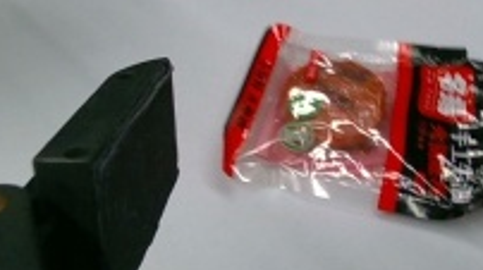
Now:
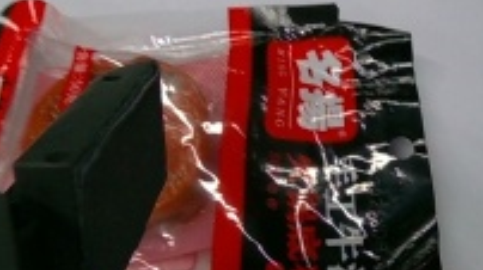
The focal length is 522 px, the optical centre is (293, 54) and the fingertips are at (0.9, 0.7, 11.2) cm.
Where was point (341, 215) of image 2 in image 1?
[461, 159]
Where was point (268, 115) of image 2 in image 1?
[420, 103]
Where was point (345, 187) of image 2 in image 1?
[464, 146]
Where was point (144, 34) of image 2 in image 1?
[349, 50]
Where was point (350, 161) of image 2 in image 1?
[468, 134]
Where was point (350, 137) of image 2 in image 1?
[468, 122]
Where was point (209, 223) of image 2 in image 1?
[383, 150]
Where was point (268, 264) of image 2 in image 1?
[417, 176]
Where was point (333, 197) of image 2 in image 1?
[456, 150]
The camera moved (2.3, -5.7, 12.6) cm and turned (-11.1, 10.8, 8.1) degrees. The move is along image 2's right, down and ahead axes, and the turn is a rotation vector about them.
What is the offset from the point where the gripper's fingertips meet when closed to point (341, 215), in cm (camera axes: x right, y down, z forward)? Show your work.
Match in image 1: (461, 159)
Lens distortion: small
With the camera's turn undone = (461, 159) rotated by (11.1, -10.8, -8.1) degrees = (361, 38)
Shift in y = 38 - 215 = -177 px
Pixels from centre = 38 - 54 = -16 px
Depth = (focal length * move down - pixels from centre * move ahead) / shift = (522 * (-5.7) - (-16) * 12.6) / (-177) = (-2975.4 - (-201.6)) / (-177) = -2773.8 / (-177) = 15.7 cm
Right of the camera = (x - centre x) * depth / focal length = (341 - 293) * 15.7 / 522 = 1.4 cm
Down from the camera = (y - centre y) * depth / focal length = (215 - 54) * 15.7 / 522 = 4.8 cm
From the fingertips = (right, down, depth) - fingertips = (1.4, 4.8, 15.7) - (0.9, 0.7, 11.2) = (0.5, 4.1, 4.5) cm
Is that point where the fingertips would close? no
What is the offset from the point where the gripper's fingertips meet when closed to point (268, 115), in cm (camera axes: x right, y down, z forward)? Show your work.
Match in image 1: (420, 103)
Lens distortion: small
With the camera's turn undone = (420, 103) rotated by (11.1, -10.8, -8.1) degrees = (318, -9)
Shift in y = -9 - 115 = -124 px
Pixels from centre = -9 - 54 = -63 px
Depth = (focal length * move down - pixels from centre * move ahead) / shift = (522 * (-5.7) - (-63) * 12.6) / (-124) = (-2975.4 - (-793.8)) / (-124) = -2181.6 / (-124) = 17.6 cm
Right of the camera = (x - centre x) * depth / focal length = (268 - 293) * 17.6 / 522 = -0.8 cm
Down from the camera = (y - centre y) * depth / focal length = (115 - 54) * 17.6 / 522 = 2.1 cm
From the fingertips = (right, down, depth) - fingertips = (-0.8, 2.1, 17.6) - (0.9, 0.7, 11.2) = (-1.7, 1.4, 6.4) cm
Is that point where the fingertips would close? no
